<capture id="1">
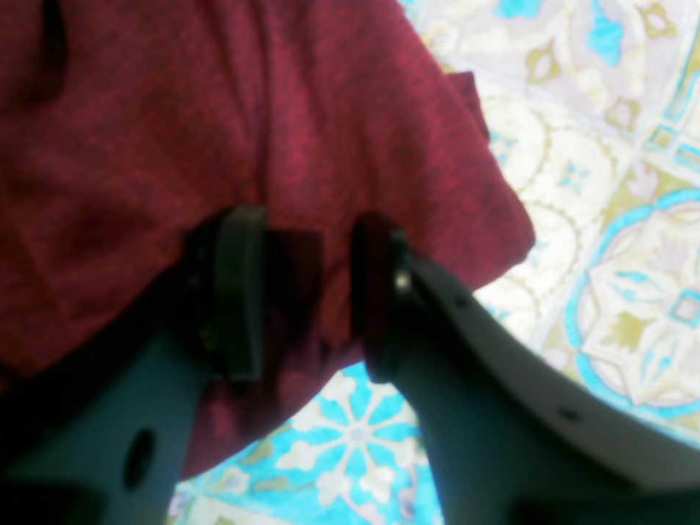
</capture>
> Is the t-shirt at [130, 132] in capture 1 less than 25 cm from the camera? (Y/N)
Y
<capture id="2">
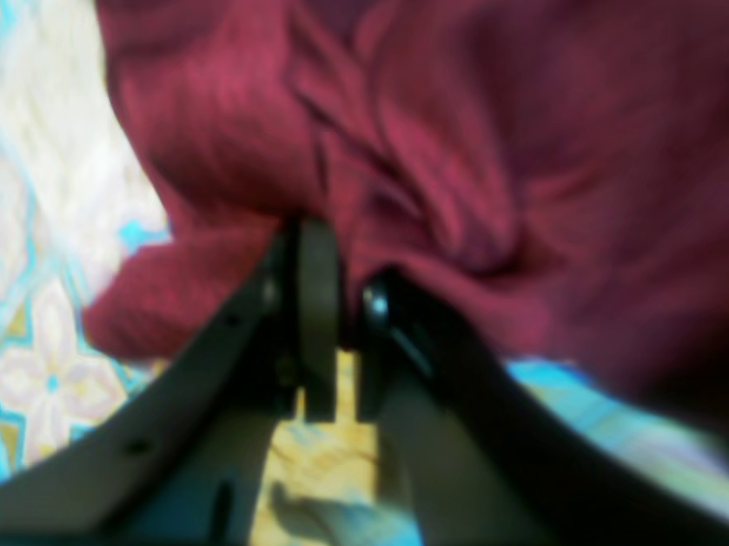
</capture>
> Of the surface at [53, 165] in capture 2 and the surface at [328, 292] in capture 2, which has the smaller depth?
surface at [328, 292] in capture 2
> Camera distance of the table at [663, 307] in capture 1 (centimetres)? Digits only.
16.5
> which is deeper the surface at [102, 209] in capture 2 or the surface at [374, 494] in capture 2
surface at [102, 209] in capture 2
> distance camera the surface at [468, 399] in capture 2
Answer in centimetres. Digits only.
6.7
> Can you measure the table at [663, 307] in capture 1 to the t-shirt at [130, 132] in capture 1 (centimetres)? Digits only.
19.6
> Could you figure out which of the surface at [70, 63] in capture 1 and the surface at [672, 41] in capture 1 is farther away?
surface at [672, 41] in capture 1
